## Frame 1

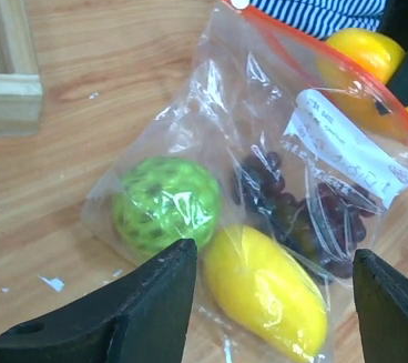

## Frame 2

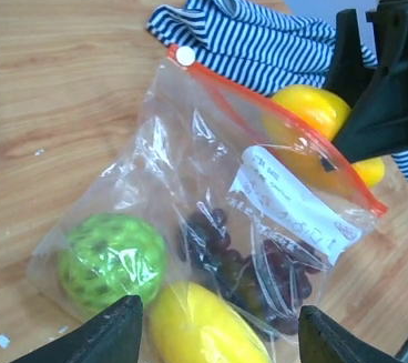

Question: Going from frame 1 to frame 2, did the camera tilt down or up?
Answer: up

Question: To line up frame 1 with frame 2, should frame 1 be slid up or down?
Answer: down

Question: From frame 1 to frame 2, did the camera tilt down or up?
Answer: up

